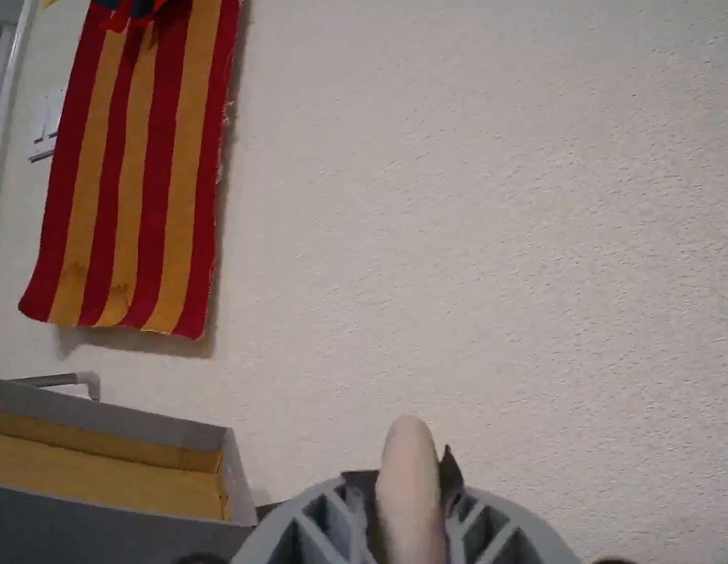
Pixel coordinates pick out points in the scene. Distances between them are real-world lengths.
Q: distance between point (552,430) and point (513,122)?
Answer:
272 mm
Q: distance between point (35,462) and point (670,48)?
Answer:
600 mm
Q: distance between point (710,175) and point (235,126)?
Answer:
494 mm
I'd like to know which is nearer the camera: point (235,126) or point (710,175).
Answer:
Point (710,175)
